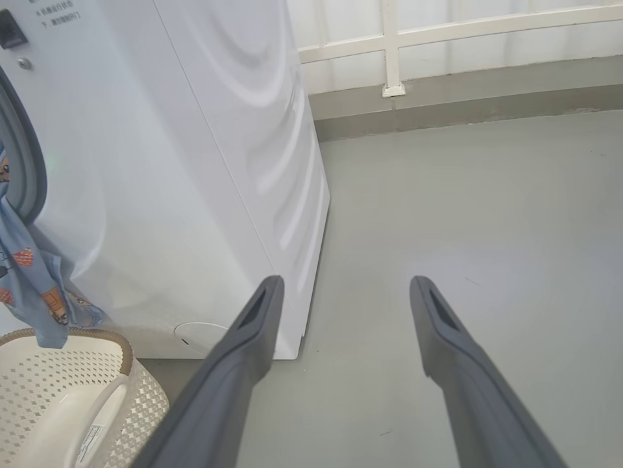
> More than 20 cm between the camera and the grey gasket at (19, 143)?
Yes
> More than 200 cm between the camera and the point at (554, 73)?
No
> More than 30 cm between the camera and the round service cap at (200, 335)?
Yes
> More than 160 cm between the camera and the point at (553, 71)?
No
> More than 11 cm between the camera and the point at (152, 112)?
Yes
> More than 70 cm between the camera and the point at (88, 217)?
No
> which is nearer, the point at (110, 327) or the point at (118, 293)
point at (118, 293)
